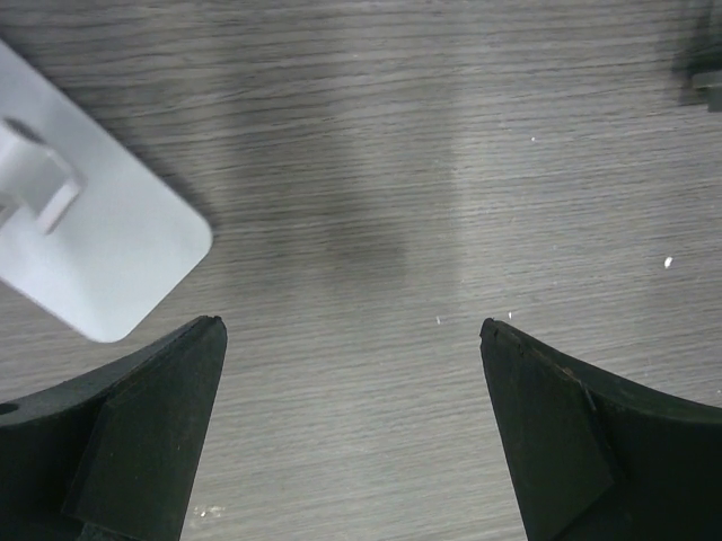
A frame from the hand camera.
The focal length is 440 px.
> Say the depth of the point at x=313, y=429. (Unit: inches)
Maybe 8.3 in.
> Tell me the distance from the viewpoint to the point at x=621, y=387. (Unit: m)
Around 0.088 m.
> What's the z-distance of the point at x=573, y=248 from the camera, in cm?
Close to 19.6 cm.
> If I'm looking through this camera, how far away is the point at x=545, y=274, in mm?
Maybe 199 mm.
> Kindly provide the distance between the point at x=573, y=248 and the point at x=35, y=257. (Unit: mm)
Just about 215 mm.
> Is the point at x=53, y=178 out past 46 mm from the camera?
Yes
